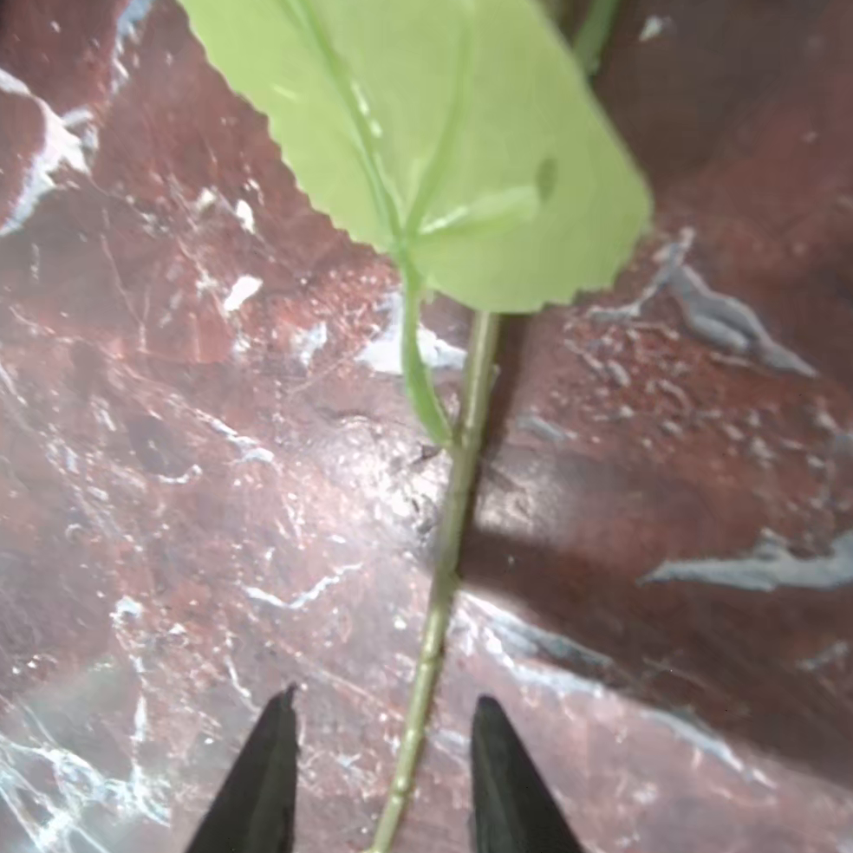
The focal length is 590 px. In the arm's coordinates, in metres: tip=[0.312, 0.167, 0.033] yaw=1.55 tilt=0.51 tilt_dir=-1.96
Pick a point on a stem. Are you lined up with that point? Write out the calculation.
Stem: pixel (423, 695)
Spot straight below the gripper: (435, 638)
Error right in the picture: about -0.003 m
Error up in the picture: about -0.015 m
Picture right, in the arm's axes = (cos(yaw), sin(yaw)) = (cos(1.55), sin(1.55)) = (0.021, 1.000)
Picture up, in the arm's axes = (-sin(yaw), cos(yaw)) = (-1.000, 0.021)
Move = error right * picture right + error up * picture up = -0.003 * (0.021, 1.000) + (-0.015) * (-1.000, 0.021) = (0.015, -0.003) m
Goal = tip + move = (0.312, 0.167) + (0.015, -0.003) = (0.327, 0.164) m
Length of the move = sqrt(0.015^2 + (-0.003)^2) = 0.015 m
Lined up (within 0.02 m)? 0.015 < 0.02, so yes
